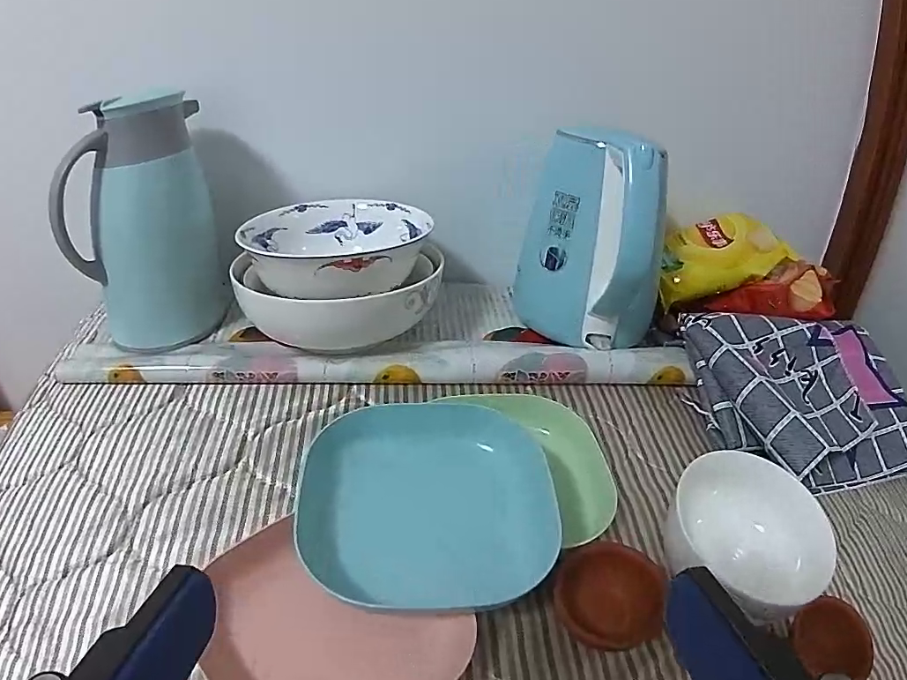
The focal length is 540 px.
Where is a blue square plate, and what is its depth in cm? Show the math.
Location: (423, 505)
Opposite edges: (295, 506), (557, 506)
Size in pixels = 557 - 295 = 262 px
Physical size ~ 14.5 cm
Distance = focal length * physical size / size in pixels = 540 * 14.5 / 262 = 29.9 cm
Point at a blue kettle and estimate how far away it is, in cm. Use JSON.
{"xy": [153, 263], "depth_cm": 42.0}
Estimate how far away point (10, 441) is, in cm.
37.0
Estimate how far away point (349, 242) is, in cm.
53.9
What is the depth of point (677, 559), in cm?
28.8
